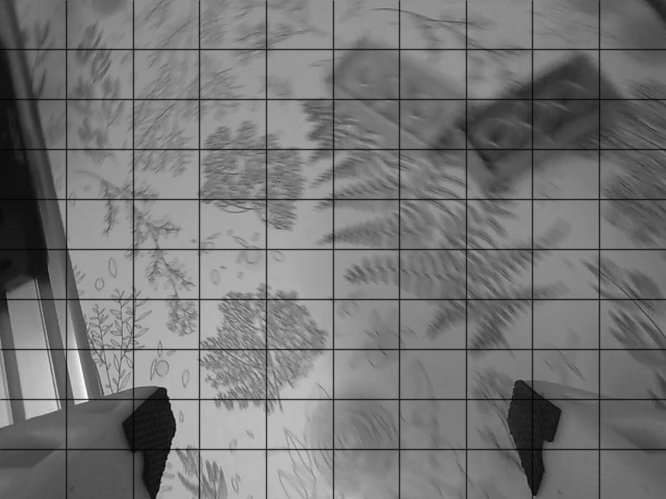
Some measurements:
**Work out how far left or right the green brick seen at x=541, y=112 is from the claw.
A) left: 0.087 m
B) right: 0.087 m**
B)

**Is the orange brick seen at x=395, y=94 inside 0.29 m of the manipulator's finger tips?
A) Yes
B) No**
A)

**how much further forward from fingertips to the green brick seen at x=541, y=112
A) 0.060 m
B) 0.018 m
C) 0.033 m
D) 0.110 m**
D)

